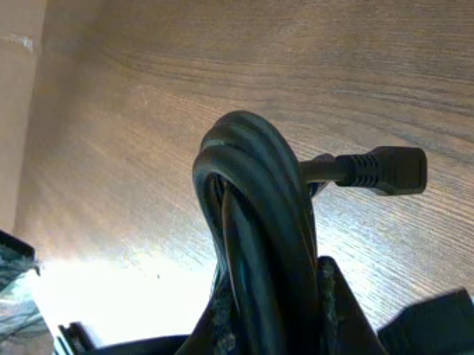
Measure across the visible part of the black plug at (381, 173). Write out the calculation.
True size ≈ 1.6 cm
Opposite edges: (381, 146), (381, 191)
Size in pixels = 191 - 146 = 45 px
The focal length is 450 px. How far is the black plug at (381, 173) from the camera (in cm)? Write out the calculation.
Distance from the camera = focal length · true size / size in pixels = 450 · 1.6 / 45 = 16.0 cm
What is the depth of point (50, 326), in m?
0.637
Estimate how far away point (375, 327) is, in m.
0.245
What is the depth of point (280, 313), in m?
0.079
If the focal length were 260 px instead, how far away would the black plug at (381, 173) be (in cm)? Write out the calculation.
Distance from the camera = focal length · true size / size in pixels = 260 · 1.6 / 45 = 9.2 cm
